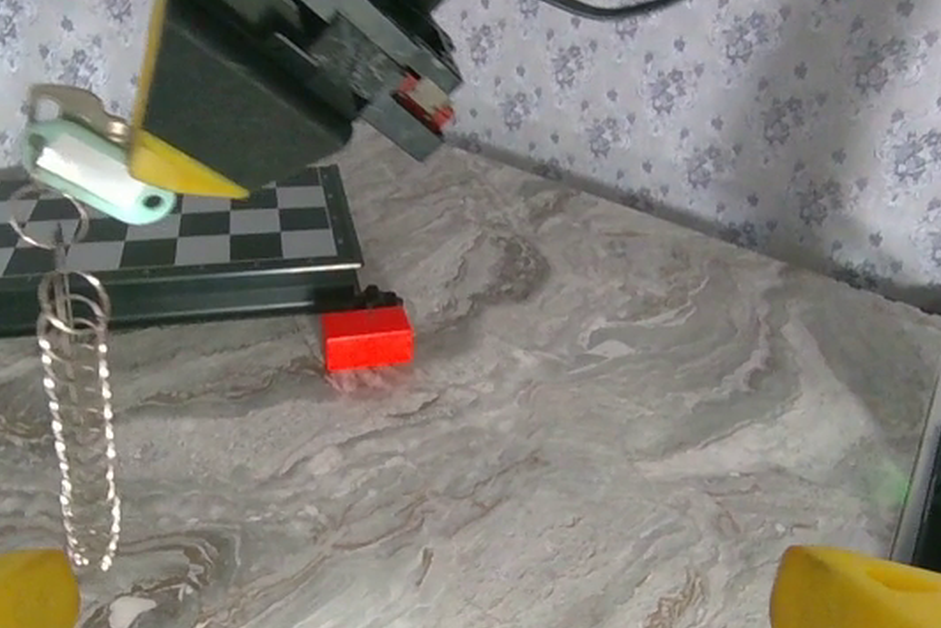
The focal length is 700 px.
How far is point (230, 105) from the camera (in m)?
0.180
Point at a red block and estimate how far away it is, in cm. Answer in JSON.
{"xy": [370, 336], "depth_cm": 47.4}
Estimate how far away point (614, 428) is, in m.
0.452
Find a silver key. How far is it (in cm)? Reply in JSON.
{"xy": [59, 101], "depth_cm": 19.2}
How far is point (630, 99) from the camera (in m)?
0.744
